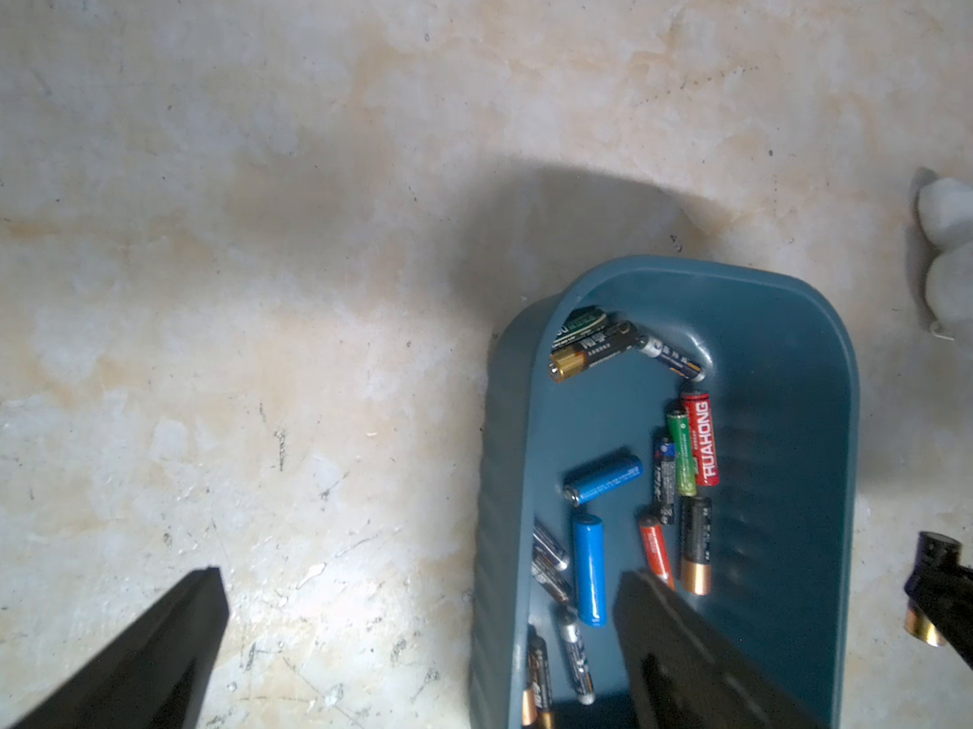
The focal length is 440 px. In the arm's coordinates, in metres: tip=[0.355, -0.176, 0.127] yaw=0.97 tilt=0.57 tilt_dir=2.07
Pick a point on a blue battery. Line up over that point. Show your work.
Blue battery: pixel (587, 526)
Spot straight below the gripper: (367, 465)
Gap right in the picture ≈ 0.108 m
Gap up in the picture ≈ -0.034 m
Picture right, in the arm's axes = (cos(yaw), sin(yaw)) = (cos(0.97), sin(0.97)) = (0.565, 0.825)
Picture up, in the arm's axes = (-sin(yaw), cos(yaw)) = (-0.825, 0.565)
Move = gap right × picture right + gap up × picture up = 0.108 × (0.565, 0.825) + (-0.034) × (-0.825, 0.565) = (0.089, 0.070) m
New position = tip + move = (0.355, -0.176) + (0.089, 0.070) = (0.444, -0.106) m
Distance to move = √(0.089² + 0.070²) = 0.113 m
Lined up to begin with (within 0.02 m)? 0.113 ≥ 0.02, so no
